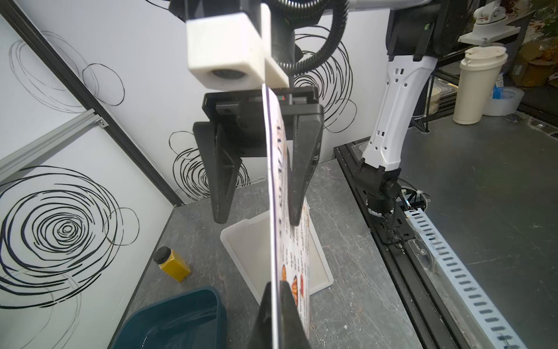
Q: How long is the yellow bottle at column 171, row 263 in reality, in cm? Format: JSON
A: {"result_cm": 11.1}
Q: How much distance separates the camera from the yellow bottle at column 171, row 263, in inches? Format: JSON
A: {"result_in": 20.8}
